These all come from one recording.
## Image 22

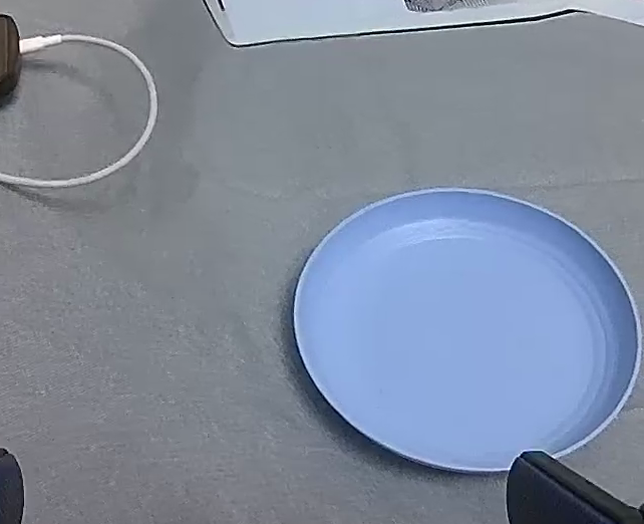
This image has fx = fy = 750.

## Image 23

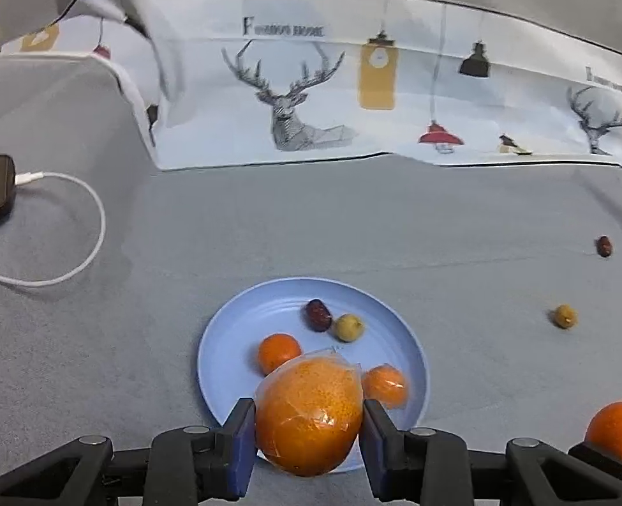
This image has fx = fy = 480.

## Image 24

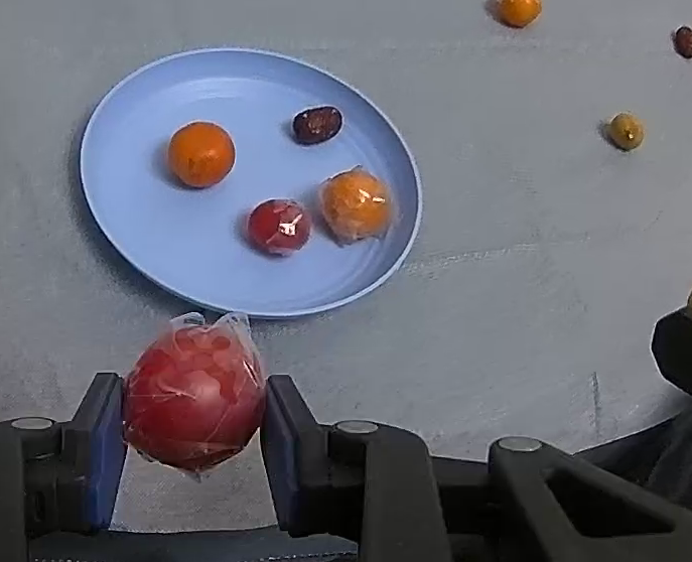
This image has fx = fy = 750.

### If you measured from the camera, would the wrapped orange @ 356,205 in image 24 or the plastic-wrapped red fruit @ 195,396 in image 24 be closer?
The plastic-wrapped red fruit

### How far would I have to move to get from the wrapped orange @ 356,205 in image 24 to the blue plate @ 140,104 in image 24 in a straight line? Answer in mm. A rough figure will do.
149 mm

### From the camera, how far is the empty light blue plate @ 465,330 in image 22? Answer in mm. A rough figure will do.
427 mm

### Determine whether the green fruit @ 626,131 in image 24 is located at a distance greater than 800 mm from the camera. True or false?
False

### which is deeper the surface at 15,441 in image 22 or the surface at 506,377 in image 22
The surface at 506,377 in image 22

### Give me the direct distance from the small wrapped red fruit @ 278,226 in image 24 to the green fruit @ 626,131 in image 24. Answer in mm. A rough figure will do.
303 mm

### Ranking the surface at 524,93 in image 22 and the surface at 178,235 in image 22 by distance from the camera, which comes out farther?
The surface at 524,93 in image 22

